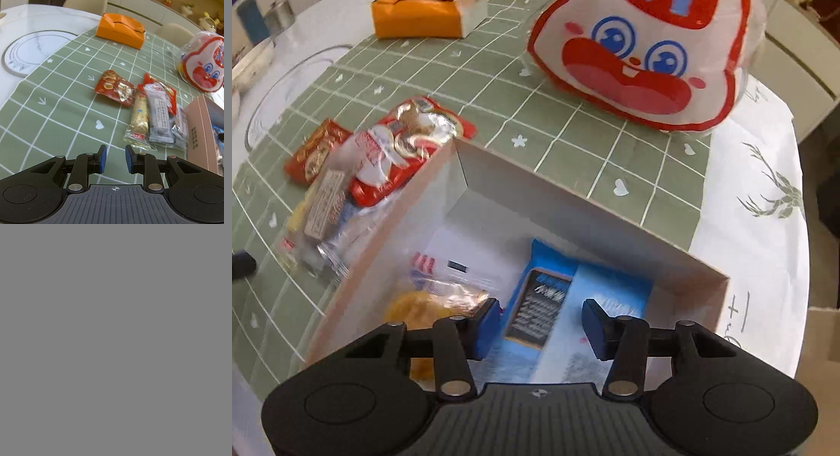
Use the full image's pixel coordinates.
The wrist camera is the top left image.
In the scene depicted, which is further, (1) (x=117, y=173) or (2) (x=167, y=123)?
(2) (x=167, y=123)

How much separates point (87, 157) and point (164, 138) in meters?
0.155

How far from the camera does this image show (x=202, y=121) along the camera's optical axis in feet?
0.738

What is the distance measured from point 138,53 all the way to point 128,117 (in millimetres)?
258

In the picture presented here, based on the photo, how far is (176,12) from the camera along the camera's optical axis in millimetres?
880

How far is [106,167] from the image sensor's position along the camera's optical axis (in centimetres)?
17.1

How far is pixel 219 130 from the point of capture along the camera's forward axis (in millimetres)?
293

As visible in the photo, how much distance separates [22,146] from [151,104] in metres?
0.212

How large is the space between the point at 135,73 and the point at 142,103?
11.6 cm

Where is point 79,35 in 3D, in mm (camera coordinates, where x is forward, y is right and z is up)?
(359, -101, 236)

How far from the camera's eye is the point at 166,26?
70.9 centimetres

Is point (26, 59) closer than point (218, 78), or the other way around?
point (26, 59)

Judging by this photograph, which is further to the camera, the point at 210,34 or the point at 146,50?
the point at 146,50

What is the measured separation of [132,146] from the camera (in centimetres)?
20.1

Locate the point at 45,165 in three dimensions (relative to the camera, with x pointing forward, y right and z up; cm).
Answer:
(7.8, -4.4, -3.5)

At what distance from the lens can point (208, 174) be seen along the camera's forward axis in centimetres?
5.9

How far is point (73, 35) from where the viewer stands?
358mm
